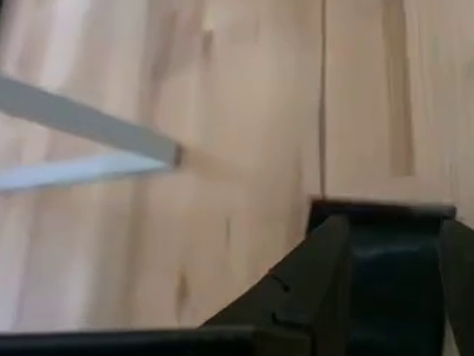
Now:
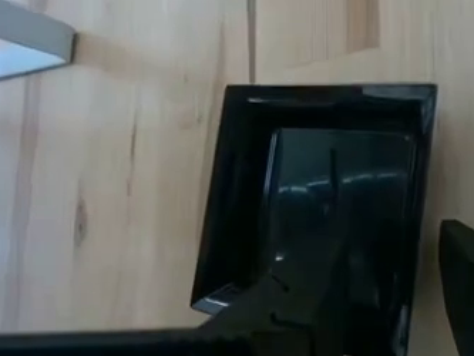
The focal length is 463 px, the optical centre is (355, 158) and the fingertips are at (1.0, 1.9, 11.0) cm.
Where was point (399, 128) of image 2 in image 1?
[429, 233]
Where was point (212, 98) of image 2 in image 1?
[290, 203]
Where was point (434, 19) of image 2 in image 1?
[453, 160]
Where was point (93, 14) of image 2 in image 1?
[194, 133]
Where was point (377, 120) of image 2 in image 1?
[414, 227]
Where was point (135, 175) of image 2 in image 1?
[229, 257]
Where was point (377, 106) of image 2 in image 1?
[414, 217]
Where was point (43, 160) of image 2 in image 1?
[150, 241]
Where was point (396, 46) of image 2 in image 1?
[427, 176]
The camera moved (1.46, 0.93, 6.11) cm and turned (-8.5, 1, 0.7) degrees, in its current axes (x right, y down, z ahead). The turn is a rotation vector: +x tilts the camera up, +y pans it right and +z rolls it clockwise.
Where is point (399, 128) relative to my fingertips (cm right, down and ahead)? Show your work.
Match in image 1: (429, 233)
Lens distortion: small
With the camera's turn undone = (429, 233) rotated by (8.5, -1, -0.7) degrees = (420, 163)
Parallax in y = 163 - 128 = 35 px
Pixels from centre = 163 - 158 = 5 px
Depth = (focal length × move down - pixels from centre × move ahead) / parallax = (463 × 0.93 - 5 × 6.11) / 35 = (430.59 - 30.55) / 35 = 400.04 / 35 = 11.4 cm
Right of the camera = (x - centre x) × depth / focal length = (399 - 355) × 11.4 / 463 = 1.1 cm
Down from the camera = (y - centre y) × depth / focal length = (128 - 158) × 11.4 / 463 = -0.7 cm
From the fingertips = (right, down, depth) - fingertips = (1.1, -0.7, 11.4) - (1.0, 1.9, 11.0) = (0.1, -2.6, 0.4) cm
Would closing now pinch that exact spot? no
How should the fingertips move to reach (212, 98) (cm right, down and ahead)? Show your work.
Match in image 1: (290, 203)
Lens distortion: small
With the camera's turn undone = (290, 203) rotated by (8.5, -1, -0.7) degrees = (282, 135)
Parallax in x = 282 - 212 = 70 px
Pixels from centre = 282 - 355 = -73 px
Depth = (focal length × move right - pixels from centre × move ahead) / parallax = (463 × 1.46 - (-73) × 6.11) / 70 = (675.98 - (-446.03)) / 70 = 1122.01 / 70 = 16.0 cm
Right of the camera = (x - centre x) × depth / focal length = (212 - 355) × 16.0 / 463 = -4.9 cm
Down from the camera = (y - centre y) × depth / focal length = (98 - 158) × 16.0 / 463 = -2.1 cm
From the fingertips = (right, down, depth) - fingertips = (-4.9, -2.1, 16.0) - (1.0, 1.9, 11.0) = (-5.9, -4.0, 5.0) cm
Would closing now pinch that exact spot? no
